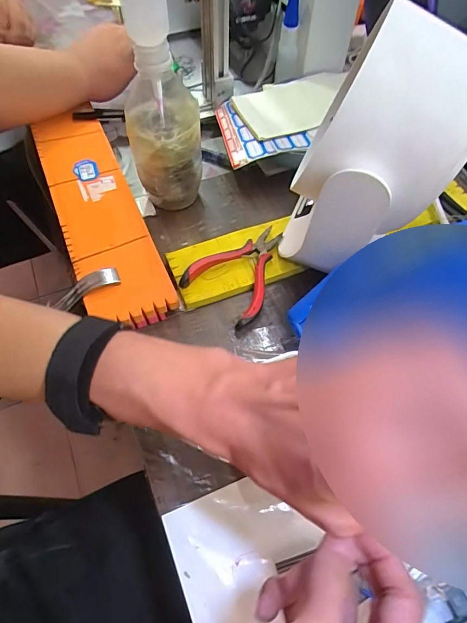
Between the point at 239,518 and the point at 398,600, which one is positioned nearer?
the point at 398,600

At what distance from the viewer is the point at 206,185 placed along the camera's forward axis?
1.554 ft

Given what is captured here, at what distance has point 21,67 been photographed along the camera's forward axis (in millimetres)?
436

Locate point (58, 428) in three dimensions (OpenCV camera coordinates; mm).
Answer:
(-438, 292, 978)

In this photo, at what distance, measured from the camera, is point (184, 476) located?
1.010 feet

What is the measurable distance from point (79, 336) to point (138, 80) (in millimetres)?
251

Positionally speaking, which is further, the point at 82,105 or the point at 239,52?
the point at 239,52

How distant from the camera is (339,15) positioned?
0.459 metres

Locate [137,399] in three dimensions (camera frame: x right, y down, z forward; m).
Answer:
(-0.050, 0.046, 0.203)

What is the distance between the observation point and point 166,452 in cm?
31.6

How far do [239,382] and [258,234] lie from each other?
9.27 inches

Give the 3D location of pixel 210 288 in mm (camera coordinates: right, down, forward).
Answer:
(-22, -22, 386)

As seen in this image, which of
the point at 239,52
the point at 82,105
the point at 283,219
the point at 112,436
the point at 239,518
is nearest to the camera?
the point at 239,518

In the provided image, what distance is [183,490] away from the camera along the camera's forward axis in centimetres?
30.3

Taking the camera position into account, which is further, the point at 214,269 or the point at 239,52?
the point at 239,52

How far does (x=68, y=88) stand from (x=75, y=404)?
0.435m

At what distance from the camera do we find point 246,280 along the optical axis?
1.287 feet

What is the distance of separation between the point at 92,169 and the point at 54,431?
74.9 cm

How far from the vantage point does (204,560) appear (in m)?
0.282

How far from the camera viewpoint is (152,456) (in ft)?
1.029

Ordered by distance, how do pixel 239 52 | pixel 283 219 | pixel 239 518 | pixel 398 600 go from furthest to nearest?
pixel 239 52
pixel 283 219
pixel 239 518
pixel 398 600

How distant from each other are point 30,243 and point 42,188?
13.4 cm

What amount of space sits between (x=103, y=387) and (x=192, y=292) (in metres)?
0.187
